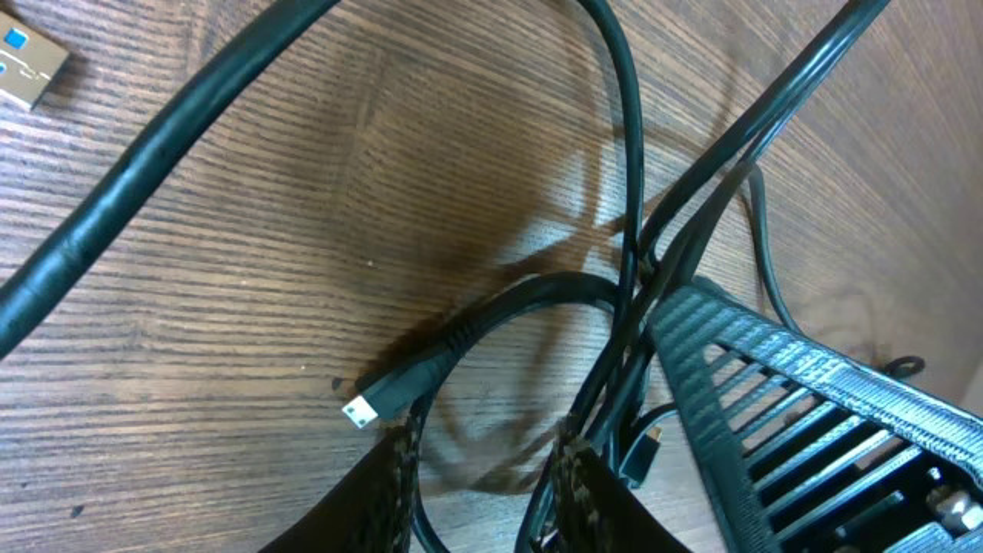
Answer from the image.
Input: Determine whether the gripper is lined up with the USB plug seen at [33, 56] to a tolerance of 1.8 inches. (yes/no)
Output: No.
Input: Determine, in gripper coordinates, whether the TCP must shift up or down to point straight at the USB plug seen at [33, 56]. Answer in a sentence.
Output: You'd move up.
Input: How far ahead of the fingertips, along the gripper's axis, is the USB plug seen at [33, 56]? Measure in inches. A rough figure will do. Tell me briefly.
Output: Approximately 1 inch.
